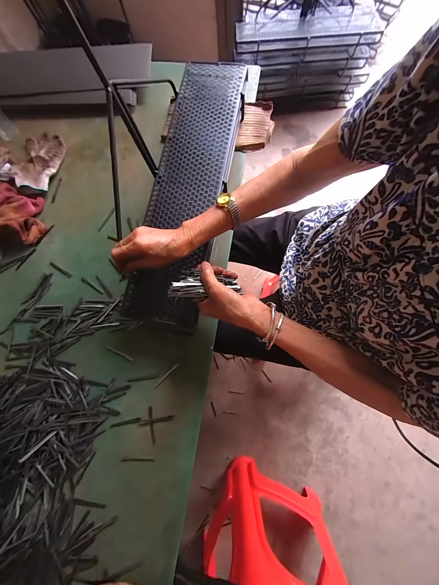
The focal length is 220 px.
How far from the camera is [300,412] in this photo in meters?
0.940

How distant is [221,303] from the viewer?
0.321 m

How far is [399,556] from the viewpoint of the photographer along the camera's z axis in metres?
0.843

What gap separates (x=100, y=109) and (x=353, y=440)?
148.3 cm

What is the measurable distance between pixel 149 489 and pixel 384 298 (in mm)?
491

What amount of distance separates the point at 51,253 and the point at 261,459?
1.060 meters

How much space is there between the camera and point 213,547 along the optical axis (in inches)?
29.91

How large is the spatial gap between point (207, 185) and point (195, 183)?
0.97 inches

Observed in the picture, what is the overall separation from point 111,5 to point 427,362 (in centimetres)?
187.7

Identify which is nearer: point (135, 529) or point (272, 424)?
point (135, 529)

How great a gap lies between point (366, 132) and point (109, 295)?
0.512m

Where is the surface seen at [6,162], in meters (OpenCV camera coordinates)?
(-0.562, -0.340, 0.569)

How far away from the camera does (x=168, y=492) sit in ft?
1.220

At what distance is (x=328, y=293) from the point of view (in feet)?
1.249

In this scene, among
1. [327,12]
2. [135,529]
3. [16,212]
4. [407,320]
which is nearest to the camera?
[407,320]

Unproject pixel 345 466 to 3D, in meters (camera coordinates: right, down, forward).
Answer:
(0.523, 0.726, 0.890)

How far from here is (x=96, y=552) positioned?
14.91 inches

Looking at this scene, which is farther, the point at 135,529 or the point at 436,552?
the point at 436,552

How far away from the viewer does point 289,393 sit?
95.3cm

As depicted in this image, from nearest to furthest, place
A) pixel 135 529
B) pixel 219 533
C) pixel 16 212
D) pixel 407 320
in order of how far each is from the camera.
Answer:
pixel 407 320 → pixel 135 529 → pixel 16 212 → pixel 219 533

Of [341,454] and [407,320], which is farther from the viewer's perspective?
[341,454]

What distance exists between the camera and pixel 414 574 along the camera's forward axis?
32.69 inches

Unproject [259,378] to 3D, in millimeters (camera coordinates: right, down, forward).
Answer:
(180, 392, 969)
